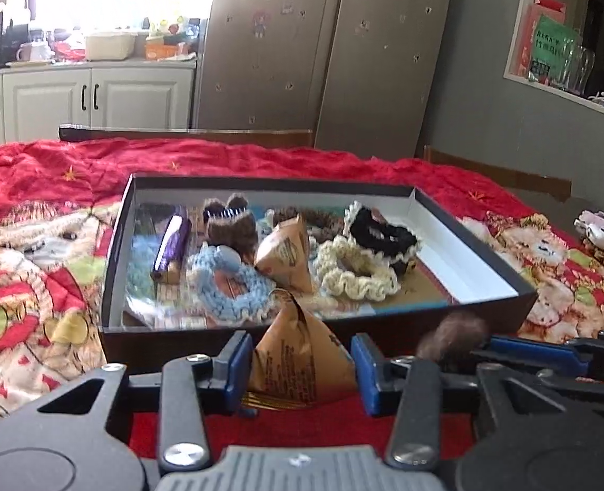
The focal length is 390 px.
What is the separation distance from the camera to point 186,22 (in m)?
1.59

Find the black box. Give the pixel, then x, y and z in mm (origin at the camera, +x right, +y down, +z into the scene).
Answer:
(115, 270), at (-126, 17, 244)

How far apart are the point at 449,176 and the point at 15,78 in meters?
1.75

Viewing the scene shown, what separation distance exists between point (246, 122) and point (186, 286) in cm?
118.8

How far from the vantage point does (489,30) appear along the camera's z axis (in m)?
1.21

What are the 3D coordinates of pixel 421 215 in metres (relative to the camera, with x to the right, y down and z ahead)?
(0.138, -0.035, 0.438)

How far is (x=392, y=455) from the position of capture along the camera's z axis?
0.06 meters

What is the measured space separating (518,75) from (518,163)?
1.047 feet

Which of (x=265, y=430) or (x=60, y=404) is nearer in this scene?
(x=60, y=404)

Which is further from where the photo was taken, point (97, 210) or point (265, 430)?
point (97, 210)

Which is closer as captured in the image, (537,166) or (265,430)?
(265,430)

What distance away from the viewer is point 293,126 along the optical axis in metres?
1.41

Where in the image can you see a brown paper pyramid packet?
[299,357]

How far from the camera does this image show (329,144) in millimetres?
1485

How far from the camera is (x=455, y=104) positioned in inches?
56.64

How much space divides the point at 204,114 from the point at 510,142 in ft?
3.54

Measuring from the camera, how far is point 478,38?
127.2 cm

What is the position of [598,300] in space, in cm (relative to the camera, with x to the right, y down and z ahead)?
(35.6, 6.6, 36.8)

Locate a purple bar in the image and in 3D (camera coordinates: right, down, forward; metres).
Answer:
(171,249), at (-0.102, 0.003, 0.295)

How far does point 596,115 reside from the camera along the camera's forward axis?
2.794 feet
